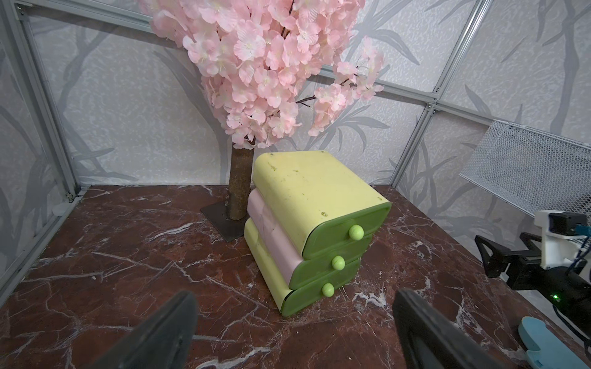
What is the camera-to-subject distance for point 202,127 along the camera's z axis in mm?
620

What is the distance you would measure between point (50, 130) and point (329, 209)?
0.654 meters

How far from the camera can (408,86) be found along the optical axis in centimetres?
80.2

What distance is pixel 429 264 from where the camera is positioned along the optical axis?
602 mm

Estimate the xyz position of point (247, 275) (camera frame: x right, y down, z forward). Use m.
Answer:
(-0.102, 0.185, 0.446)

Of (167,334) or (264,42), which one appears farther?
(264,42)

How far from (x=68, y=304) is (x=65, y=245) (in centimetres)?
13.7

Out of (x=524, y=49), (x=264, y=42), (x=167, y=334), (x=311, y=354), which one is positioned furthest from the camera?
(x=524, y=49)

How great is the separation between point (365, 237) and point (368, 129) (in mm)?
567

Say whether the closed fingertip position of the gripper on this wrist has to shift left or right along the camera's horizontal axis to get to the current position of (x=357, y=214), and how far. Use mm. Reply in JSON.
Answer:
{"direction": "right", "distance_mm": 99}

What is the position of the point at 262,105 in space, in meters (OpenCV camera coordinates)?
(-0.056, -0.129, 0.368)

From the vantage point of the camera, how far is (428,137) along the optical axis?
35.37 inches

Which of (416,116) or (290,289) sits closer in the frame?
(290,289)

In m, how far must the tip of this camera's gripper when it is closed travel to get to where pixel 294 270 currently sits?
0.243

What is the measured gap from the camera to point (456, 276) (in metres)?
0.588

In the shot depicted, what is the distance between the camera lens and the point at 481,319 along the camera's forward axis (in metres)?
0.486

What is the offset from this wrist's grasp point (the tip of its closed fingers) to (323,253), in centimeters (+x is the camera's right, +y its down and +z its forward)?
(4.7, 5.6, 24.0)

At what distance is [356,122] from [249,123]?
21.93 inches

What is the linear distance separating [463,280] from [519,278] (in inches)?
9.67

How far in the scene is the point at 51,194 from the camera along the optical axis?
506mm

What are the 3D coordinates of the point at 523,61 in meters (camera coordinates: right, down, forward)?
(0.702, -0.351, 0.634)

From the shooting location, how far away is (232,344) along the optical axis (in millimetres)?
339

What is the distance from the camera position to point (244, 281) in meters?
0.432

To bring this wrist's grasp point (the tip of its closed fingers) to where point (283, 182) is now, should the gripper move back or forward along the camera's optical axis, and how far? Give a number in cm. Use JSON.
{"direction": "forward", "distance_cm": 25.1}

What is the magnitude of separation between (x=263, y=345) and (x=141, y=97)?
1.977 ft

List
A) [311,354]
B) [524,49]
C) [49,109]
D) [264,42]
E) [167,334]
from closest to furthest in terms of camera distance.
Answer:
[167,334]
[264,42]
[311,354]
[49,109]
[524,49]

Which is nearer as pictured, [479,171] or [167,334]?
[167,334]
